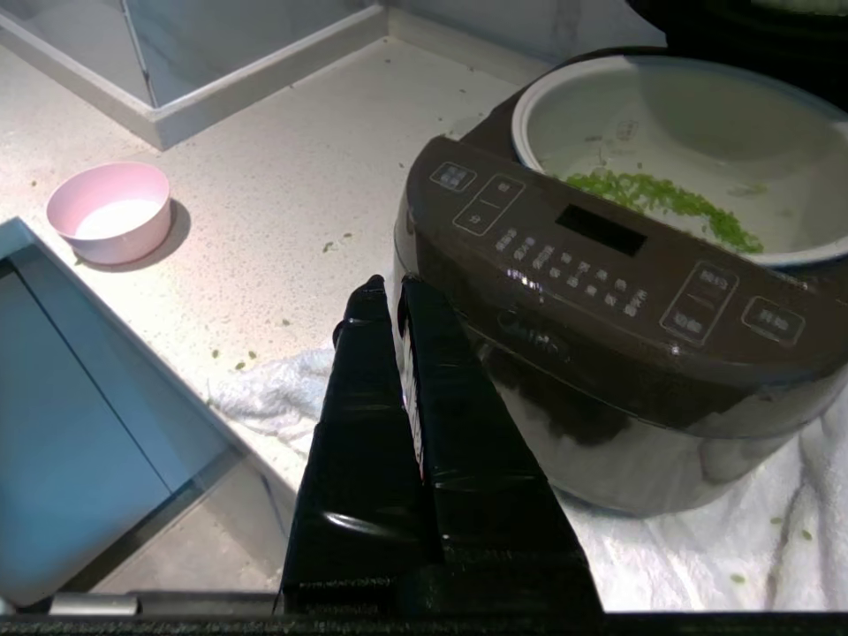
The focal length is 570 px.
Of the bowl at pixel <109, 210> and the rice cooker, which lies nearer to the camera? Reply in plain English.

Between the bowl at pixel <109, 210> and the rice cooker, the one more in the foreground is the rice cooker.

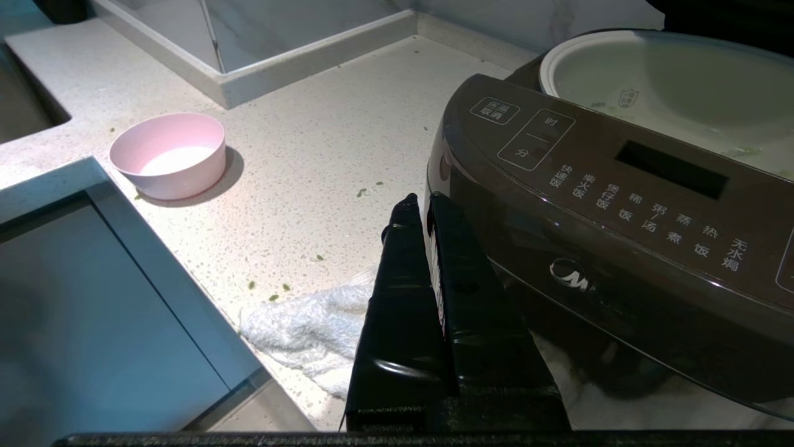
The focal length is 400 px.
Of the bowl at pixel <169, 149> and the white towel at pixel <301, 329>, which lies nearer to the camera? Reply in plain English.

Between the bowl at pixel <169, 149> and the white towel at pixel <301, 329>, the one more in the foreground is the white towel.

